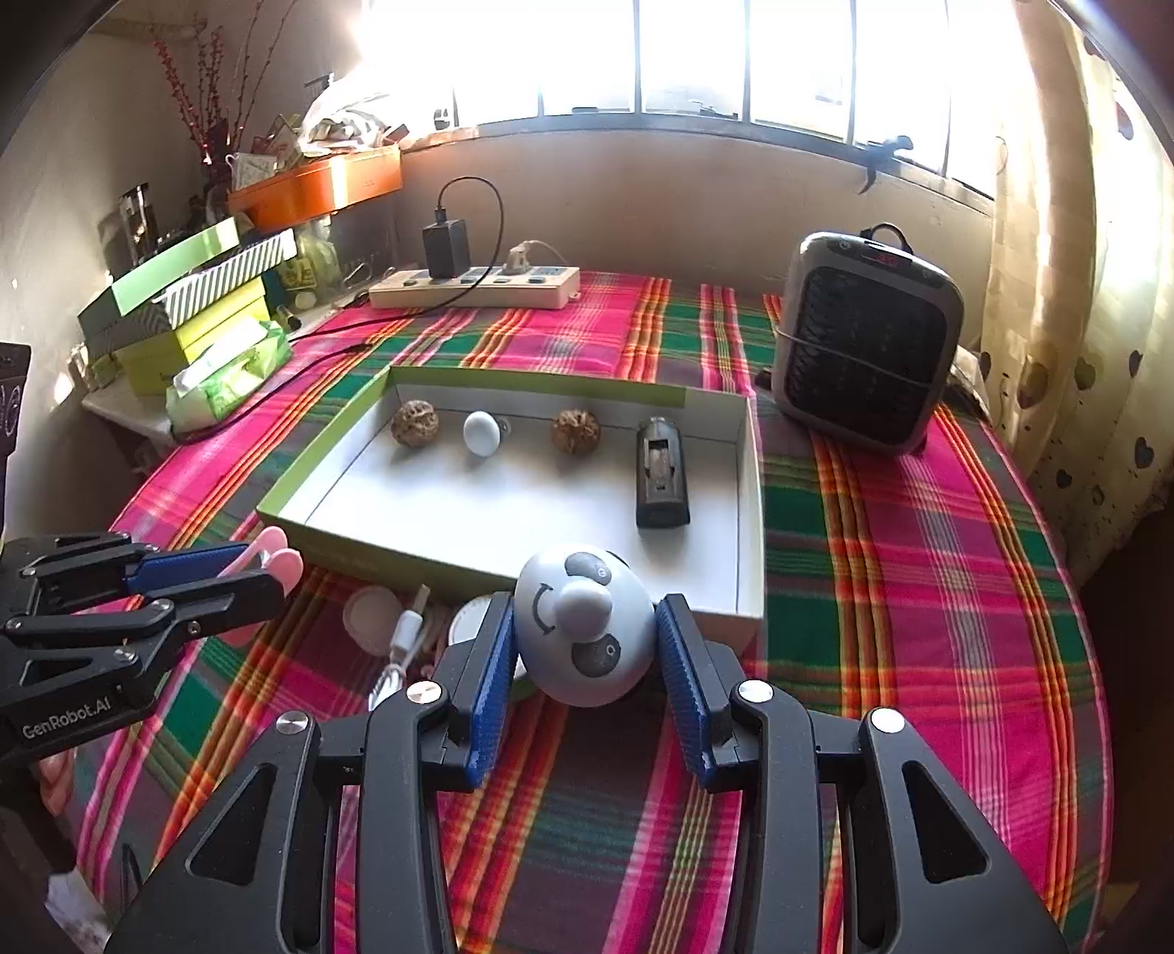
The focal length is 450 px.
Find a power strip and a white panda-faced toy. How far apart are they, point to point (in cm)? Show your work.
Power strip: pixel (548, 286), depth ~ 42.2 cm
White panda-faced toy: pixel (585, 621), depth ~ 10.3 cm
Offset across the image ~ 24.0 cm
Depth offset = 42.2 - 10.3 = 31.9 cm
Distance = sqrt(offset across the image**2 + depth offset**2) = sqrt(24.0**2 + 31.9**2) = 39.9 cm
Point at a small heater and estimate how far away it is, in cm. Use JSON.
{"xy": [870, 329], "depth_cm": 21.3}
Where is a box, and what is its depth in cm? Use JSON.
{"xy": [454, 521], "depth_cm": 23.0}
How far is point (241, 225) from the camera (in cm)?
42.2
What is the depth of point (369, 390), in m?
0.270
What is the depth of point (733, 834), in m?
0.120
